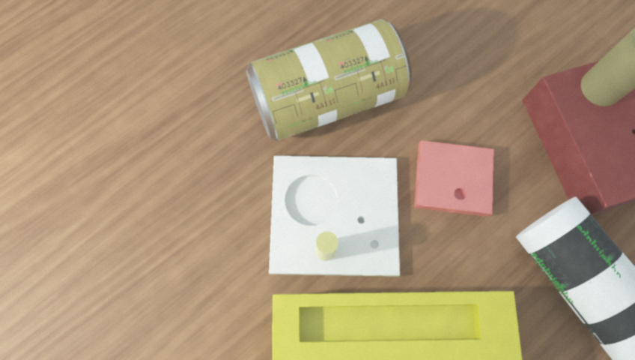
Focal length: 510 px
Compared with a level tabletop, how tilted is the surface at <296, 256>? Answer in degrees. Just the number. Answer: 0
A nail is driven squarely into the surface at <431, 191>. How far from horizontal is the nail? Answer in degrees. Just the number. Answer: 90
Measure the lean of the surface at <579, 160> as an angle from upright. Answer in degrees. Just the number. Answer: 1
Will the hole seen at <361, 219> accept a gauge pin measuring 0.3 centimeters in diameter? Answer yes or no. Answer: Yes
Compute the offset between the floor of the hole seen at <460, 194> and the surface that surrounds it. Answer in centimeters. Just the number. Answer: 0.6
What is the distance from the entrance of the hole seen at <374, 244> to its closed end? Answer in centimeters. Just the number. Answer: 0.3
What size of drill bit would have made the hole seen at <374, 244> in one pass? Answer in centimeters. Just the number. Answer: 0.7
